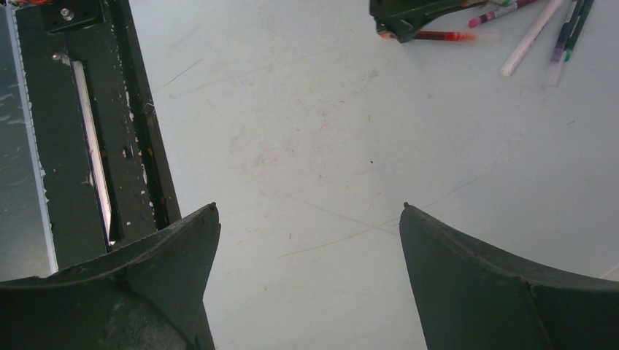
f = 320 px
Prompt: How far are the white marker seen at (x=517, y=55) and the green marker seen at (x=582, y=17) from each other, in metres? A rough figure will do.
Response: 0.09 meters

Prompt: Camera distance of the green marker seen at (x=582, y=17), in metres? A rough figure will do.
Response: 0.37 meters

